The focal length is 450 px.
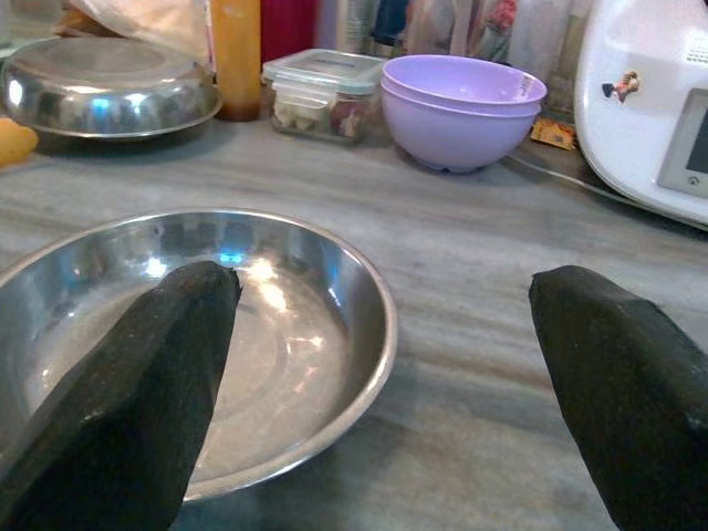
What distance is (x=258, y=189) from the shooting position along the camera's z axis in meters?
0.34

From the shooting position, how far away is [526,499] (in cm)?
15.4

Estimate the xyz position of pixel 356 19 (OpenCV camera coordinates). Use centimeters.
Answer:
(0.4, -31.2, 58.2)

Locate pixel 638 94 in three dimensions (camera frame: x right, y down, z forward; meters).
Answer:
(0.214, -0.123, 0.334)

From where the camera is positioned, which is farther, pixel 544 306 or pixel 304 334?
pixel 304 334

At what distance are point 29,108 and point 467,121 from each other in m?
0.32

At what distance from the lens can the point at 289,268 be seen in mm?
225

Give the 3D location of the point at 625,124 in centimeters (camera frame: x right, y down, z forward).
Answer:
(20.9, -10.2, 34.1)

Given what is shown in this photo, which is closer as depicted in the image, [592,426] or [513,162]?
[592,426]

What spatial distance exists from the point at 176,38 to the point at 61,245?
339 millimetres

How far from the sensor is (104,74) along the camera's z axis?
13.75 inches

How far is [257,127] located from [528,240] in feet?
0.93

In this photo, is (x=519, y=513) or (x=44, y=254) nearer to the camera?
(x=519, y=513)

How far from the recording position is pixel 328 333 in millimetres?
203

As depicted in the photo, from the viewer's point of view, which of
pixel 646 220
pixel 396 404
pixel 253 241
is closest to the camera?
pixel 396 404

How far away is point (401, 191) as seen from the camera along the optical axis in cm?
35.7

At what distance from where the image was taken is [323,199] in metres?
0.33

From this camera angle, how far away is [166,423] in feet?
0.22

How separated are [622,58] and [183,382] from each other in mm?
399

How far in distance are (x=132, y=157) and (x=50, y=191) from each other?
0.07 m

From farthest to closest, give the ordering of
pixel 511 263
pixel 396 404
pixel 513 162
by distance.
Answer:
pixel 513 162
pixel 511 263
pixel 396 404

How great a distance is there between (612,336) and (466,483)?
109 mm

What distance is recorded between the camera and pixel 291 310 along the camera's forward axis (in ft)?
0.70
